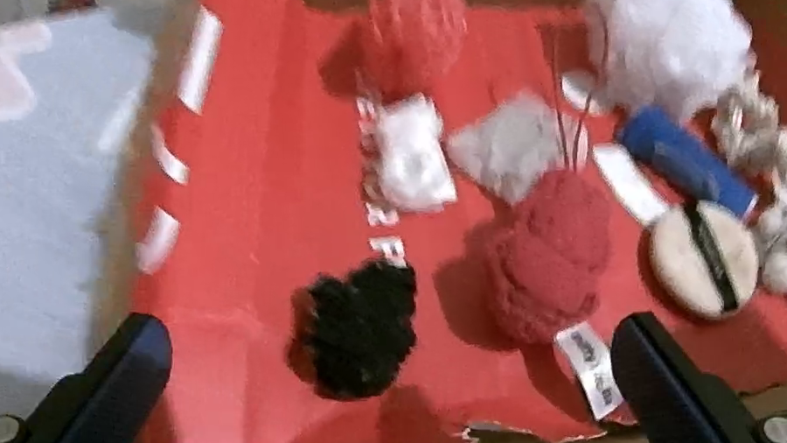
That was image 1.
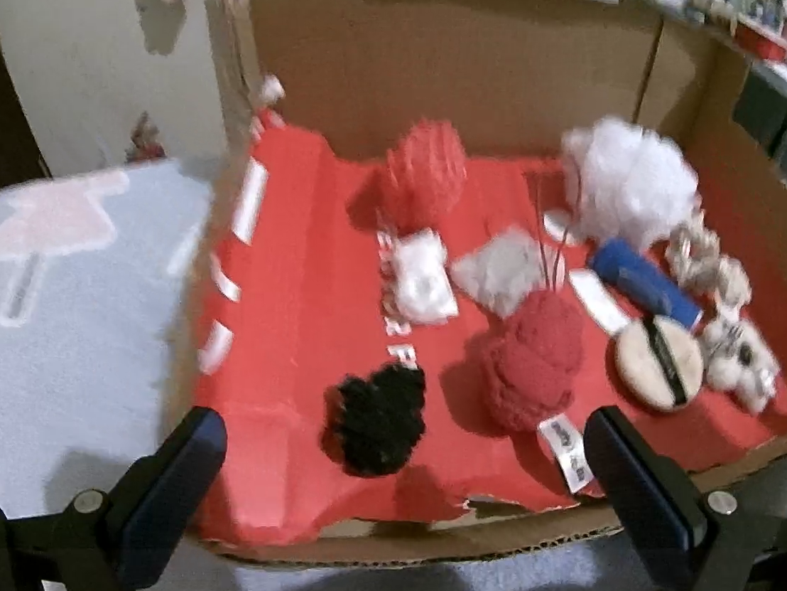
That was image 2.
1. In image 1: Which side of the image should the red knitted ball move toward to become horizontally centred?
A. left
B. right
A.
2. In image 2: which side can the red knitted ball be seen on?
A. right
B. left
A.
